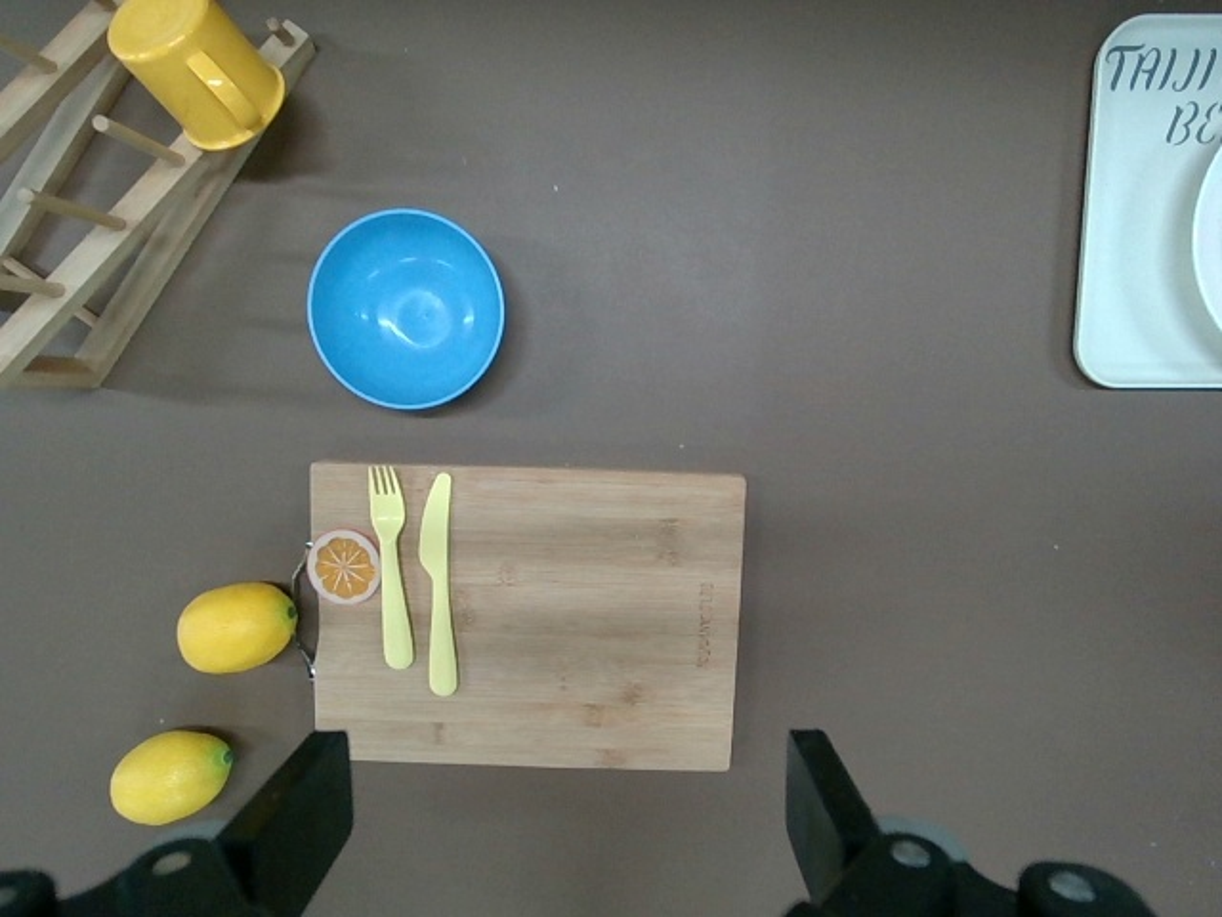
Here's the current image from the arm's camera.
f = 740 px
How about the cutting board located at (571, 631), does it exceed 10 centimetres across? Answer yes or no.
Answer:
yes
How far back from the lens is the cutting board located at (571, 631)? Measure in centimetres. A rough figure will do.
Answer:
57
